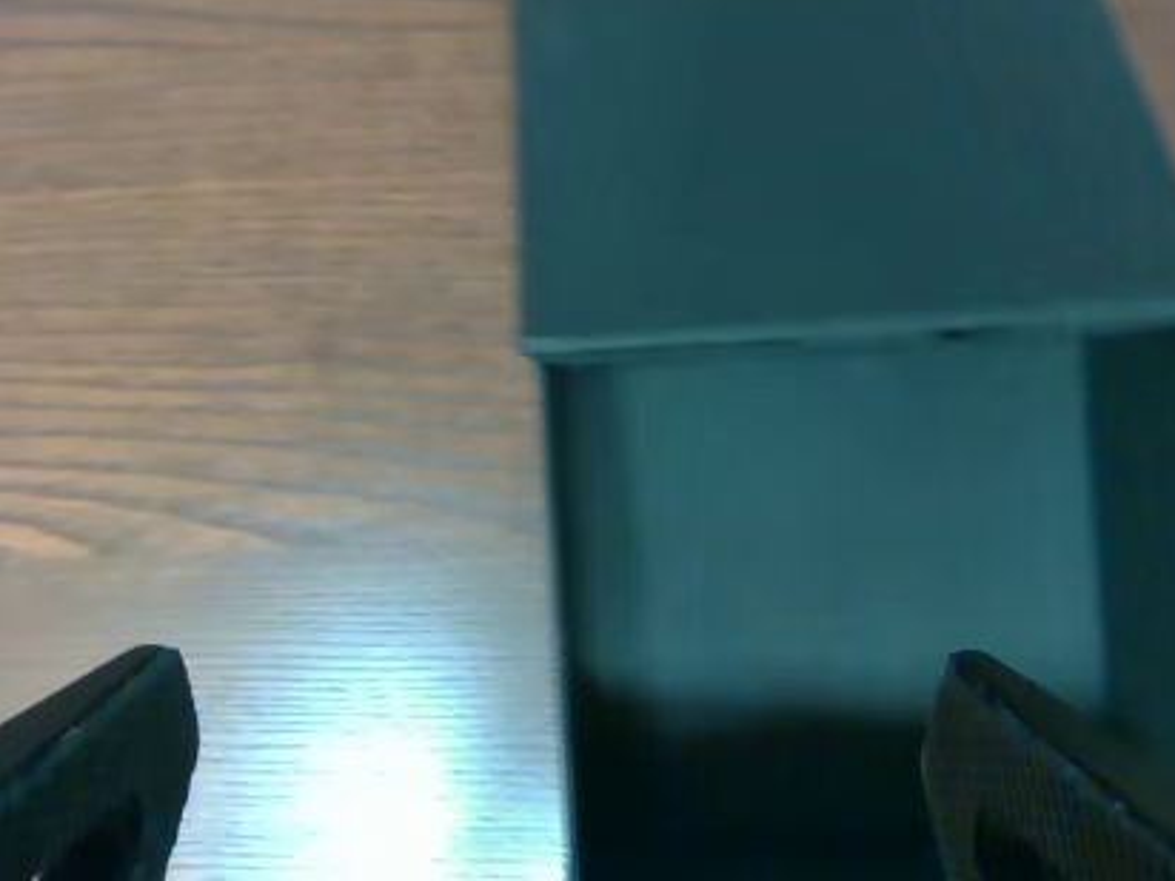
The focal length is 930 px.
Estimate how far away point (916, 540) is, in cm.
33.5
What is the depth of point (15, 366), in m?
0.357
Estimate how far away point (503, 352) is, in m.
0.346
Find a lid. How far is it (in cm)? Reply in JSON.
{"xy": [845, 152], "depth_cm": 28.2}
